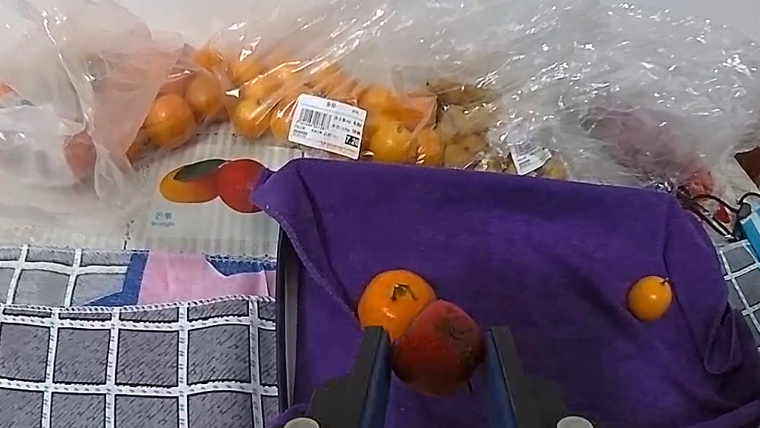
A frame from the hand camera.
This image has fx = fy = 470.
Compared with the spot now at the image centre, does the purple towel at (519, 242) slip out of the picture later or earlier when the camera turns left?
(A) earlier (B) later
(A)
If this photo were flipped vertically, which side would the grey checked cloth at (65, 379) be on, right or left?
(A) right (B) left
(B)
